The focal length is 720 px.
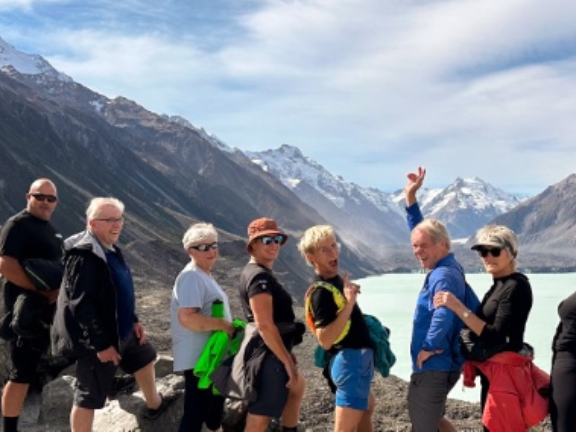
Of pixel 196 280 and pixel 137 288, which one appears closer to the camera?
pixel 196 280

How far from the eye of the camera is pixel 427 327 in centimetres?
546

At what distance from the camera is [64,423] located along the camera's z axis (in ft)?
27.7

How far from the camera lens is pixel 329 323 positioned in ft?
17.3

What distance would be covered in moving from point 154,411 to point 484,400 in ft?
11.2

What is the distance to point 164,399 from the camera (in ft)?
24.6

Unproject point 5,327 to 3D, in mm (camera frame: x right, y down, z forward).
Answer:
(-2627, 1046, 7060)

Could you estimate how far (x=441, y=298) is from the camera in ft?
16.8

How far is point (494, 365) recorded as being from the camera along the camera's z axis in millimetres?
5171

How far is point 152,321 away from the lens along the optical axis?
3065 centimetres

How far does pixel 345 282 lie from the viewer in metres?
5.46

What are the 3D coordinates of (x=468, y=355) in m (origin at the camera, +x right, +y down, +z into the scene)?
(1.32, 1.02, 5.18)

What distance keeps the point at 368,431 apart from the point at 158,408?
94.6 inches

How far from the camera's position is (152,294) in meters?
38.1

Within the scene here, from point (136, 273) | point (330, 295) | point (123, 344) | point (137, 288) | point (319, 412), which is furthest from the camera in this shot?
point (136, 273)

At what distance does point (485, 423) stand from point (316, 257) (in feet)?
5.69

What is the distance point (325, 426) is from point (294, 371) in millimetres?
6447

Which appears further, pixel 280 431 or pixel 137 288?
pixel 137 288

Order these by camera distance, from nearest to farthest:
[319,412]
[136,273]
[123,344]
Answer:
[123,344], [319,412], [136,273]

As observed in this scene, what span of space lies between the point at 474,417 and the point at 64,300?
29.4 feet

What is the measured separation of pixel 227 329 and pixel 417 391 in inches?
66.8

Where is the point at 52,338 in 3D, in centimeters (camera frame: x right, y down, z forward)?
(-194, 102, 623)

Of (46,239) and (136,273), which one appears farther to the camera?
(136,273)
